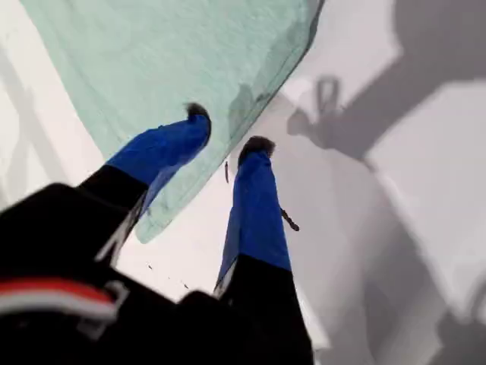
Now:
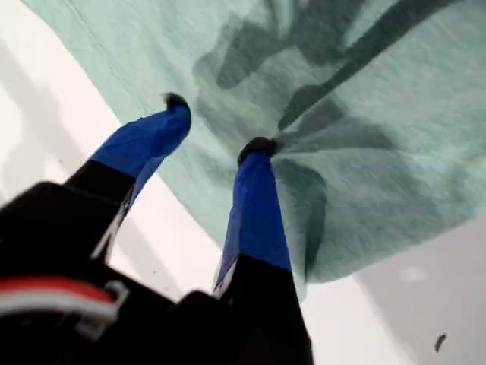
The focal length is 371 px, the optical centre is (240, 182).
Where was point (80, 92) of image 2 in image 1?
[53, 96]
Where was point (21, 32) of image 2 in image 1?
[26, 65]
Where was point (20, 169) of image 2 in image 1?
[19, 184]
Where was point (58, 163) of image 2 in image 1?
[40, 167]
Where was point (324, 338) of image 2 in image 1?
[210, 270]
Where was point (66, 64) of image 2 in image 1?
[47, 77]
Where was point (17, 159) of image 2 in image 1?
[18, 175]
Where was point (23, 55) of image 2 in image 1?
[26, 82]
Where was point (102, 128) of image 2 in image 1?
[64, 120]
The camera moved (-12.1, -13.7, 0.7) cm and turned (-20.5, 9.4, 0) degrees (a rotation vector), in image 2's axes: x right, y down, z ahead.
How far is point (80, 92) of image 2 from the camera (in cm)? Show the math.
Same point in image 1: (53, 96)
Lens distortion: small
Corrected for the turn = (53, 96) rotated by (20.5, -9.4, 0) degrees = (-77, -86)
Disparity in y = -86 - 92 = -178 px
Pixels from centre = -86 - 182 = -268 px
Depth = (focal length · move down - pixels from centre · move ahead) / disparity = (371 · (-13.7) - (-268) · 0.7) / (-178) = (-5082.7 - (-187.6)) / (-178) = -4895.1 / (-178) = 27.5 cm
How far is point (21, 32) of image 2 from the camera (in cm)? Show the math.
Same point in image 1: (26, 65)
Lens distortion: small
Corrected for the turn = (26, 65) rotated by (20.5, -9.4, 0) degrees = (-130, -141)
Disparity in y = -141 - 32 = -173 px
Pixels from centre = -141 - 182 = -323 px
Depth = (focal length · move down - pixels from centre · move ahead) / disparity = (371 · (-13.7) - (-323) · 0.7) / (-173) = (-5082.7 - (-226.1)) / (-173) = -4856.6 / (-173) = 28.1 cm
